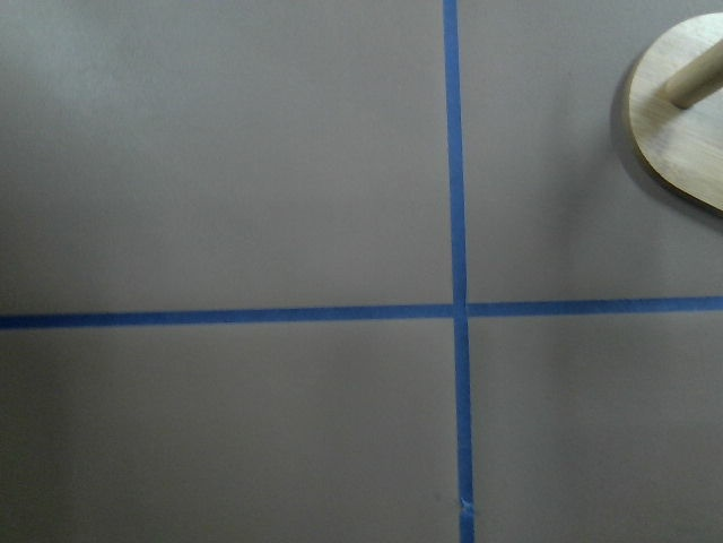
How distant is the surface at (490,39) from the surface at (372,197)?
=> approximately 138 mm
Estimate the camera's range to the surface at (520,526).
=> approximately 349 mm
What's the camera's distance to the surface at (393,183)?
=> approximately 364 mm
